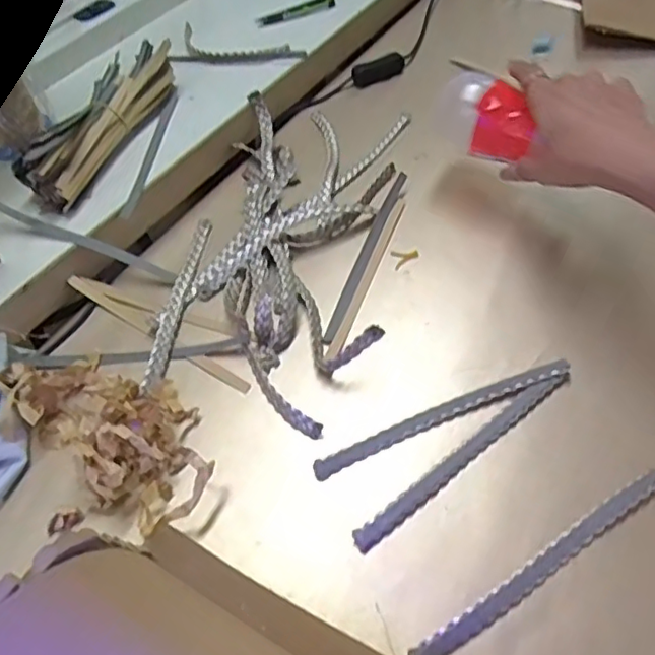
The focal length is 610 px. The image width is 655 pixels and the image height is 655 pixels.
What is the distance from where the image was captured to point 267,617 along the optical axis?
1.123 feet

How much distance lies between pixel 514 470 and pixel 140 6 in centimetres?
66.3

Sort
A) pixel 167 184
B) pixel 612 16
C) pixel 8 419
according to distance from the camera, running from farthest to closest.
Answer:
pixel 612 16
pixel 167 184
pixel 8 419

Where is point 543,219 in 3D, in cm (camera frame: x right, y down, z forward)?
(18.8, -9.3, 53.1)

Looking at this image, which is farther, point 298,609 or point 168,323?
point 168,323

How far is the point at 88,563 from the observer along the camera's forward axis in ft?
0.948

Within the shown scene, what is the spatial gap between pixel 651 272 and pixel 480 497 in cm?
24.2

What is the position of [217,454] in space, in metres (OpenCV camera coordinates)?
(-0.075, 0.087, 0.421)

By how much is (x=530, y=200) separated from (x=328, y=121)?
0.751 feet

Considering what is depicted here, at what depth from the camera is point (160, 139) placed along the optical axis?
59.4cm

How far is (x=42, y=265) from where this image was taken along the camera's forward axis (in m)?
0.498

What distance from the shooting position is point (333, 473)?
1.318ft

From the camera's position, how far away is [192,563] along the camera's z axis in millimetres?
363

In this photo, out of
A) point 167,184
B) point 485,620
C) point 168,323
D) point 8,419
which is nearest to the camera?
point 485,620

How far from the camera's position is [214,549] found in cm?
37.6

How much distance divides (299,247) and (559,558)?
30.7 cm

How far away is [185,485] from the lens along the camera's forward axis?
1.330 ft

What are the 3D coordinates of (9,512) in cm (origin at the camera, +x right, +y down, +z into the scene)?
(-21.0, 12.2, 40.6)

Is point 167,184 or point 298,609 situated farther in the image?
point 167,184

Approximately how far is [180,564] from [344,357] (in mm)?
169

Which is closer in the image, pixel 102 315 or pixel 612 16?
pixel 102 315

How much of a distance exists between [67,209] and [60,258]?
0.047m

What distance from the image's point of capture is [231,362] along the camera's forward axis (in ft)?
1.521
